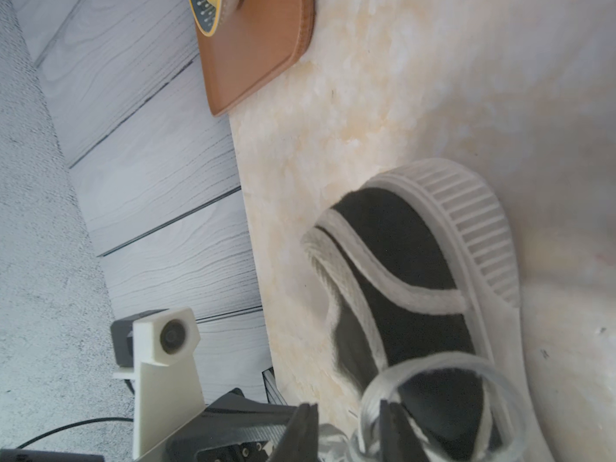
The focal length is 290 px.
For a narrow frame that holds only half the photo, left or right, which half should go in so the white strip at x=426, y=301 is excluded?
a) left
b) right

a

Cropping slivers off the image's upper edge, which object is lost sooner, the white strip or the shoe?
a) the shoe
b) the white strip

a

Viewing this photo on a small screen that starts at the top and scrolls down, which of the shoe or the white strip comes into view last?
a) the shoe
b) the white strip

b

